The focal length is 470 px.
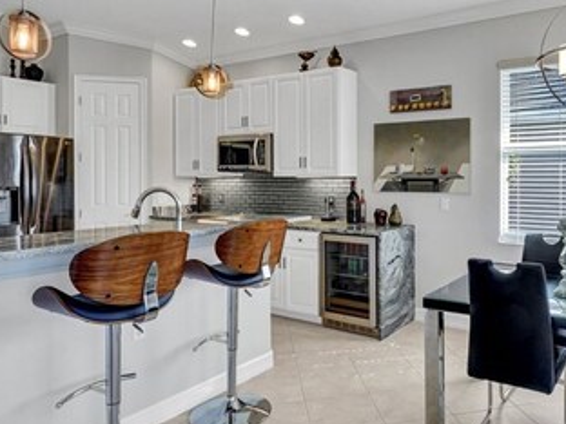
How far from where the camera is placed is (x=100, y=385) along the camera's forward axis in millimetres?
2312

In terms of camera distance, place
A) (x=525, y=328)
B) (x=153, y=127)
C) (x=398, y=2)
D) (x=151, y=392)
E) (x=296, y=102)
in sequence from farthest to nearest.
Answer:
(x=153, y=127) → (x=296, y=102) → (x=398, y=2) → (x=151, y=392) → (x=525, y=328)

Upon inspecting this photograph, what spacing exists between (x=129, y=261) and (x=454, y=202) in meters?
2.89

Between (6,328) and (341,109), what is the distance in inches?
122

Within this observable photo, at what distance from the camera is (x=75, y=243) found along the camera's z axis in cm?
232

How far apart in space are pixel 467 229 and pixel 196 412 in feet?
8.17

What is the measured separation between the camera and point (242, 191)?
5.70m

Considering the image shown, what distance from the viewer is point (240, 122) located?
17.1 ft

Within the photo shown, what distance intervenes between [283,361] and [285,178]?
2.23 meters

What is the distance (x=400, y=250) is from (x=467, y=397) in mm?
1524

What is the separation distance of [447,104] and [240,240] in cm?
243

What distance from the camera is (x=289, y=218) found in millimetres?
5068

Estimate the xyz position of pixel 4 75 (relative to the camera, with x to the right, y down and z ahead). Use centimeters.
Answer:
(-258, -134, 513)

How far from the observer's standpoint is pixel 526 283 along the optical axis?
6.44 feet

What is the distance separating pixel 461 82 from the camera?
3.87 meters

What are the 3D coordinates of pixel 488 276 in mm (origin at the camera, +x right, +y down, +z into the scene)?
(961, 301, 2070)

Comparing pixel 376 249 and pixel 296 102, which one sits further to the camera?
pixel 296 102

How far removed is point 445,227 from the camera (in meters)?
4.05

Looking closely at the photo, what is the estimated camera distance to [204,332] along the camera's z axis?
10.0 ft

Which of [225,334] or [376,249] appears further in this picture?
[376,249]

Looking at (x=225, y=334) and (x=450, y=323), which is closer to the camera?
(x=225, y=334)

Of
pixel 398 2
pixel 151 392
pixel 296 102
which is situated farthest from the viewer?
pixel 296 102

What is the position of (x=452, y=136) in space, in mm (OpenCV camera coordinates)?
(1511, -666, 3946)
